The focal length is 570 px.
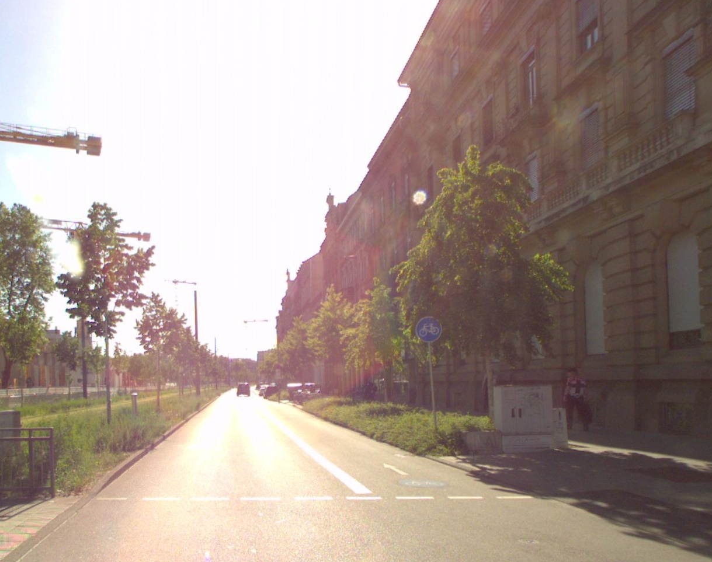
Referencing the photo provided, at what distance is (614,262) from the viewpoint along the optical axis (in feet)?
58.3

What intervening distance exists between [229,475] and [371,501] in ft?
9.34

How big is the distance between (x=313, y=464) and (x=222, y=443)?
4558mm

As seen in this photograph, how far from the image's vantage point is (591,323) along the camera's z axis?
63.7ft

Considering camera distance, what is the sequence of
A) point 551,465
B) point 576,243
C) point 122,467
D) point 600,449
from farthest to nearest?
1. point 576,243
2. point 600,449
3. point 551,465
4. point 122,467

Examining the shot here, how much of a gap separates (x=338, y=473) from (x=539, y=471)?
3289 millimetres

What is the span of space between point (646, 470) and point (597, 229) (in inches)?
383

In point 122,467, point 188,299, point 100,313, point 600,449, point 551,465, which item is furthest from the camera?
point 188,299

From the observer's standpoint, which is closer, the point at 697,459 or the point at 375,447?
the point at 697,459

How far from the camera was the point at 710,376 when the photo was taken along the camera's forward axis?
14381mm

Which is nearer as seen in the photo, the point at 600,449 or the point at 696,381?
the point at 600,449

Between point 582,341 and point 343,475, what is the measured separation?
1217 centimetres

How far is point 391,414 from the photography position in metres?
19.6

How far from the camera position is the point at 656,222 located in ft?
52.5

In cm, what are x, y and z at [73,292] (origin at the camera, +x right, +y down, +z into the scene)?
(-707, 17, 1316)

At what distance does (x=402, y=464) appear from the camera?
11.2 m

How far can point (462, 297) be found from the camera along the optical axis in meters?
14.7

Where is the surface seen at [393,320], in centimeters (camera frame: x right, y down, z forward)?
(141, 174, 2600)

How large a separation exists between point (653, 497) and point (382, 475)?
3.71 metres

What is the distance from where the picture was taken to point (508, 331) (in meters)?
14.2

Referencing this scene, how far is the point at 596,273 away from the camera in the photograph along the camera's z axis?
63.7 ft

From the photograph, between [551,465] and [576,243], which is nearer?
[551,465]

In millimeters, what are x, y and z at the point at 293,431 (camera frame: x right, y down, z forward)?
(-2176, 4976, 18742)
